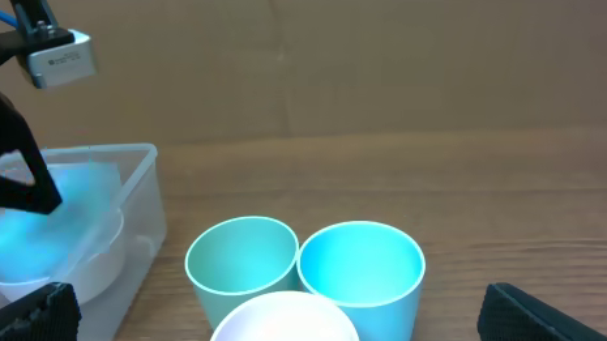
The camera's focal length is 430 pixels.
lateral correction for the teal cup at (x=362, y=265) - Right.
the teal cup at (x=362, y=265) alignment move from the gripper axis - Right 2in, down 5in.
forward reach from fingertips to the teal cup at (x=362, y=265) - 7in.
